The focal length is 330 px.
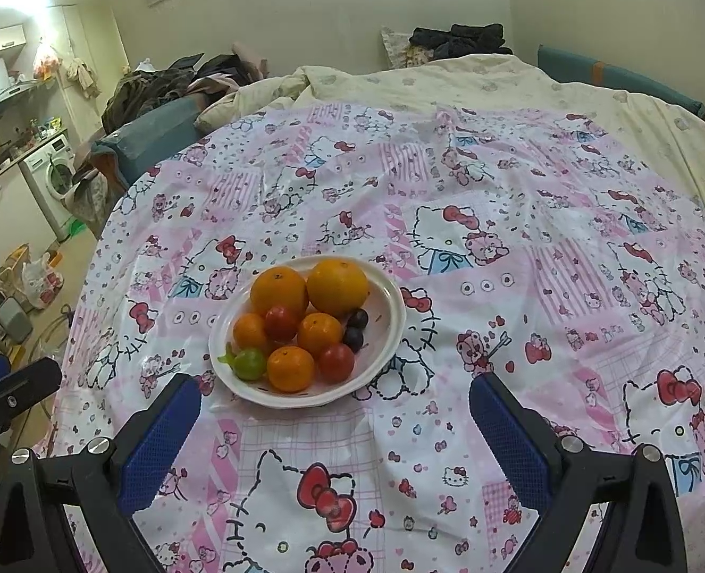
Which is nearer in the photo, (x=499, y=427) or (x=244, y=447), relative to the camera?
(x=499, y=427)

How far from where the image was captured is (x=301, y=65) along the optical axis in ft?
4.212

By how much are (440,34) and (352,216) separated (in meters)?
1.365

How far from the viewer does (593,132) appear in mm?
543

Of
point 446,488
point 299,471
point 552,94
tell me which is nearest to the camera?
point 446,488

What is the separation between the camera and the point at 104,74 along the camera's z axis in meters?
1.917

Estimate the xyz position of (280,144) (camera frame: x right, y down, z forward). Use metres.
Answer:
(-0.147, -0.295, 0.628)

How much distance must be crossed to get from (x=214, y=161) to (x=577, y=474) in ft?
2.293

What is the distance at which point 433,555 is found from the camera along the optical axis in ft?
0.496

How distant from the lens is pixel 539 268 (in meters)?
0.317

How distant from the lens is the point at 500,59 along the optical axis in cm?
95.5

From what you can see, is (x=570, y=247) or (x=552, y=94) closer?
(x=570, y=247)

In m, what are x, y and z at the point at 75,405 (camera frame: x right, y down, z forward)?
(-0.306, 0.136, 0.250)

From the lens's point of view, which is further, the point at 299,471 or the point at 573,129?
the point at 573,129

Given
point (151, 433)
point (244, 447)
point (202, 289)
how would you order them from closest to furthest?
point (151, 433), point (244, 447), point (202, 289)

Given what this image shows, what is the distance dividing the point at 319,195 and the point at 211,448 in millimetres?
392

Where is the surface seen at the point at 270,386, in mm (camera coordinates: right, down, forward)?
(-72, 90, 278)

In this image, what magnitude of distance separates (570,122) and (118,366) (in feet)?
3.174

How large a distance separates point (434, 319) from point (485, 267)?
0.095m

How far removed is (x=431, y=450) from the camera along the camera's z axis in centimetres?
21.3

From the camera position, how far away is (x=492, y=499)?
17.1 cm

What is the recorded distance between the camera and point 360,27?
120.2 cm

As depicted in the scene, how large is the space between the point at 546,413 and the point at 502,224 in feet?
0.802
